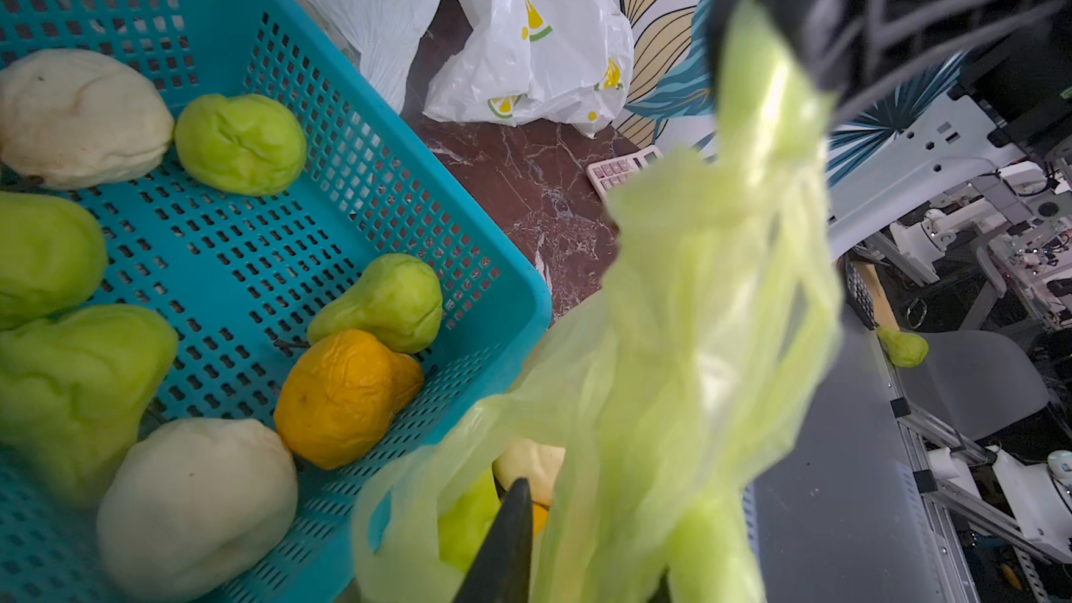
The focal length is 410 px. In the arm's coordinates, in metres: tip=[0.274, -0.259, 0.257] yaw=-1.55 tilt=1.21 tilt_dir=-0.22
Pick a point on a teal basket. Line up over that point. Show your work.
Teal basket: pixel (233, 263)
Spot straight below the gripper: (372, 564)
Gap right in the picture ~ -0.141 m
Gap up in the picture ~ 0.158 m
Picture right, in the arm's axes = (cos(yaw), sin(yaw)) = (cos(-1.55), sin(-1.55)) = (0.021, -1.000)
Picture up, in the arm's axes = (-sin(yaw), cos(yaw)) = (1.000, 0.021)
Move = gap right * picture right + gap up * picture up = -0.141 * (0.021, -1.000) + 0.158 * (1.000, 0.021) = (0.155, 0.144) m
New position = tip + move = (0.274, -0.259) + (0.155, 0.144) = (0.429, -0.115) m
Distance to move = sqrt(0.155**2 + 0.144**2) = 0.212 m
Lined up before moving (within 0.02 m)? 0.212 >= 0.02, so no
